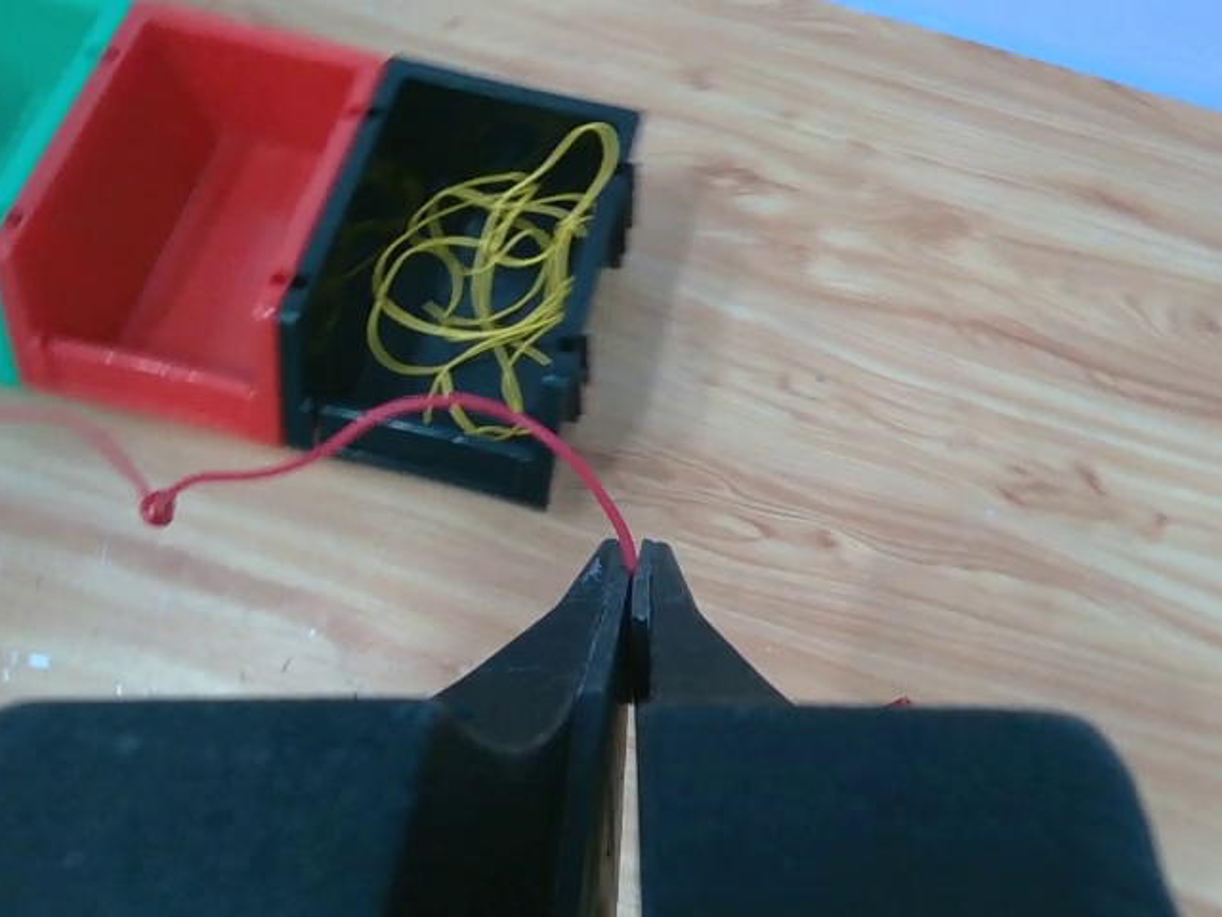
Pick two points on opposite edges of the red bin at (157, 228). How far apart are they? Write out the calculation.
Real span: about 11.9 cm
Edge pixels: (34, 173), (303, 248)
Span in the image = sqrt((303 - 34)^2 + (248 - 173)^2) = 279 px
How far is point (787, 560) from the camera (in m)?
0.39
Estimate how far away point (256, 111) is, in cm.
41.7
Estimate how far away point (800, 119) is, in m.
0.47
